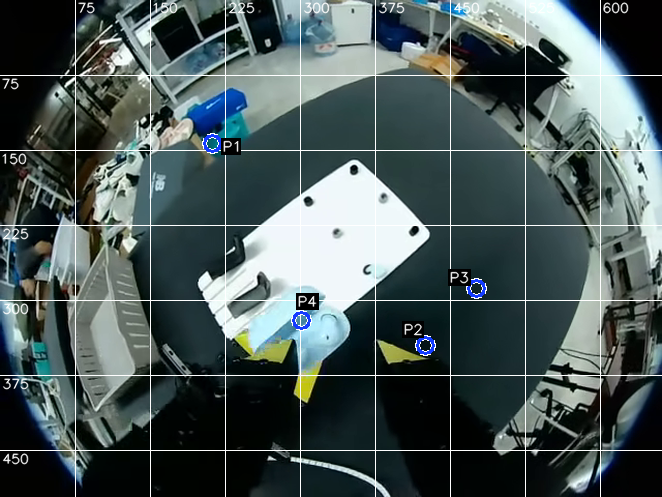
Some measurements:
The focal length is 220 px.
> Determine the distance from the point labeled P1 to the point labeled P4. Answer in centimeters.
It's about 123.4 cm.
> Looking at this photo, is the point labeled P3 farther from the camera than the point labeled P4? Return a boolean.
True
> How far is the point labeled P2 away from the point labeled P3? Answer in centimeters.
Straight line: 10.8 cm.
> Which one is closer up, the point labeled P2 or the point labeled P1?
The point labeled P2, it seems.
